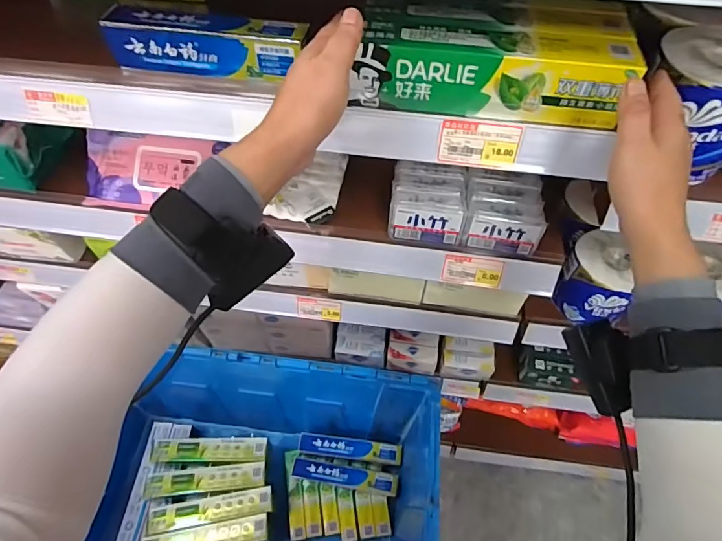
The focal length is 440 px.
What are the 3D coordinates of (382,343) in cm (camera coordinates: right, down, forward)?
(4.3, 14.6, 88.9)

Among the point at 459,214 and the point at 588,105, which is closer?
the point at 588,105

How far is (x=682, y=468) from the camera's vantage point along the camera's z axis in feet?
0.932

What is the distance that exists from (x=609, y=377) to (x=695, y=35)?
1.118 feet

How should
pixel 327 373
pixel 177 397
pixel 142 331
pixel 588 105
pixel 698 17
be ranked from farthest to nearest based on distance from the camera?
1. pixel 177 397
2. pixel 327 373
3. pixel 698 17
4. pixel 588 105
5. pixel 142 331

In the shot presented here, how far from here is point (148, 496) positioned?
738mm

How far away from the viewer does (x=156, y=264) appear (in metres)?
0.260

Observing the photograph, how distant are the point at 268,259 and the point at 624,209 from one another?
0.858 feet

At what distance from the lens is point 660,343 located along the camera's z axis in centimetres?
29.0

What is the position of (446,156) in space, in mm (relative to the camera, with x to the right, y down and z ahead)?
(78, -105, 406)

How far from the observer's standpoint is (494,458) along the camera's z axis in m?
1.141

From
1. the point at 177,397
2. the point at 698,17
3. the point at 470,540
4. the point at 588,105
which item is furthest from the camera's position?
the point at 470,540

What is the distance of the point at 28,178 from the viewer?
21.70 inches

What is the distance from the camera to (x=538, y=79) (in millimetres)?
362

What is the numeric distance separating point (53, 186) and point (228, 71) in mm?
355

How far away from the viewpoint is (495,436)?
1181 millimetres

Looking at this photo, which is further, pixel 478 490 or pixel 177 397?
pixel 478 490

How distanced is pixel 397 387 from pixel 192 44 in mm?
501

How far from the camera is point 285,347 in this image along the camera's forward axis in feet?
2.951

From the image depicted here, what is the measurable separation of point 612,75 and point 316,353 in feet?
2.275

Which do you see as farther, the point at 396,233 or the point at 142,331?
the point at 396,233

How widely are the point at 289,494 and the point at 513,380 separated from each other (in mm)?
490

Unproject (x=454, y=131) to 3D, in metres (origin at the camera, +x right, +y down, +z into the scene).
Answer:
(0.083, -0.123, 0.394)
